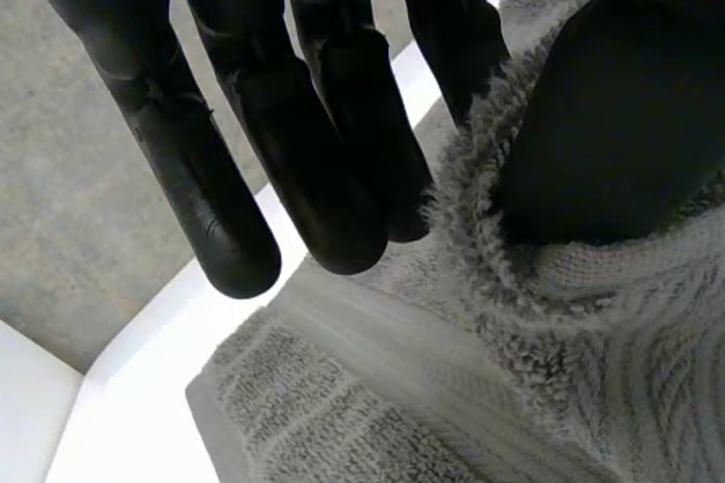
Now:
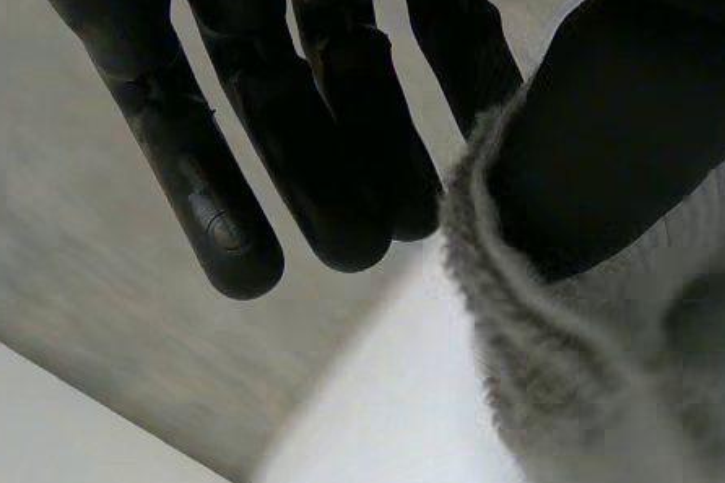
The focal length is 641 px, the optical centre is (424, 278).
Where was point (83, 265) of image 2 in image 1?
out of view
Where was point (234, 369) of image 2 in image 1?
[81, 257]
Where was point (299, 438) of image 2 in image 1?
[137, 331]
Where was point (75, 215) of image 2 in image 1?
out of view
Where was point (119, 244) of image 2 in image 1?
out of view
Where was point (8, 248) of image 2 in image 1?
out of view
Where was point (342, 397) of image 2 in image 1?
[179, 297]
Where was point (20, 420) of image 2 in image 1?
out of view
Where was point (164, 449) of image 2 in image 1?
[0, 327]
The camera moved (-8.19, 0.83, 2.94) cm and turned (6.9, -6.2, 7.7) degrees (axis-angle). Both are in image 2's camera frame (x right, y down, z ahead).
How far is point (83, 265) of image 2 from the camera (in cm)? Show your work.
Match in image 1: out of view, so can't triangulate
Depth by eye ≈ 61.4 cm
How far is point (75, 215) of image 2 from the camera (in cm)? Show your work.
Match in image 1: out of view, so can't triangulate
Depth by eye ≈ 60.5 cm
